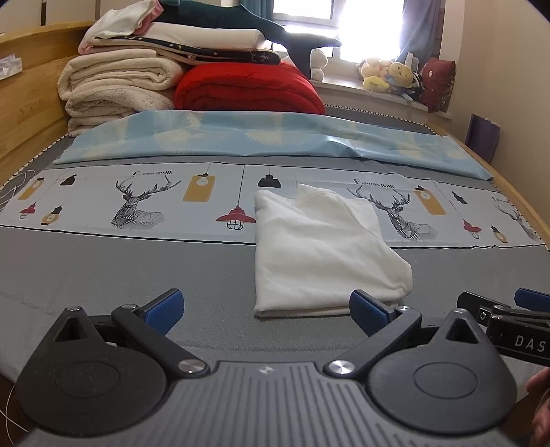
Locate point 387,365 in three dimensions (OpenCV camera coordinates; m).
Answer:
(0.032, 0.037, 0.057)

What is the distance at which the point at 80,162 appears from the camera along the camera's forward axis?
693 mm

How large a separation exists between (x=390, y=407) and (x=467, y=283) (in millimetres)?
518

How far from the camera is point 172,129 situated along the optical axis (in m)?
0.812

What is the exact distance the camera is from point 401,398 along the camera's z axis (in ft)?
0.145

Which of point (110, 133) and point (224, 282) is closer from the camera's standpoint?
point (224, 282)

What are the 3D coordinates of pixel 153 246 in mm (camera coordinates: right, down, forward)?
(-209, 31, 434)

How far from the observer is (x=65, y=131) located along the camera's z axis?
884 mm

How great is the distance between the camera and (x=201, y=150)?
72.8cm

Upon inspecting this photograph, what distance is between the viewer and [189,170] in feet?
2.138

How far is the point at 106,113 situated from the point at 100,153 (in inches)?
10.09

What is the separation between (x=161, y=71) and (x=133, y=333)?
3.415 ft

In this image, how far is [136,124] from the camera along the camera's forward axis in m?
0.795

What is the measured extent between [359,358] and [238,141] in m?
0.786

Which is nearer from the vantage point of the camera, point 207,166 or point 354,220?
point 354,220

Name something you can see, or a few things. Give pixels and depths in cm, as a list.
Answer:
- grey sheet [138,268]: 39.2 cm
- white garment [320,254]: 38.3 cm
- deer-print cloth [144,202]: 53.7 cm

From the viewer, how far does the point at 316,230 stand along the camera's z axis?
0.428m

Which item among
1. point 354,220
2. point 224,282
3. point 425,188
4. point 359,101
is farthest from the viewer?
point 359,101
